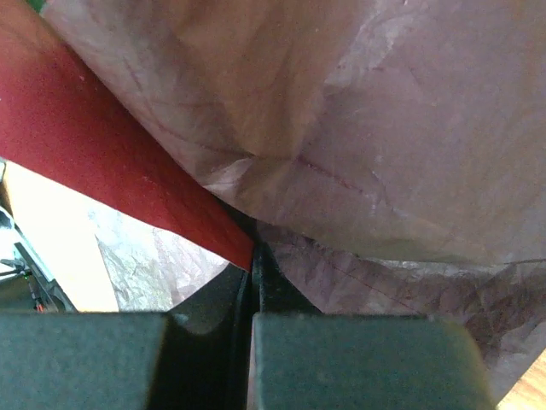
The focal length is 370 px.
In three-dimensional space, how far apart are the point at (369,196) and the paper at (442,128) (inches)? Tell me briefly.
Somewhere around 1.2 in.
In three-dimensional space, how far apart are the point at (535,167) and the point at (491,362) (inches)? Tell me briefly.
Somewhere around 2.7 in.
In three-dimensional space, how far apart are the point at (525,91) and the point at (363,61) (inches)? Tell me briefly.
Somewhere around 1.8 in.
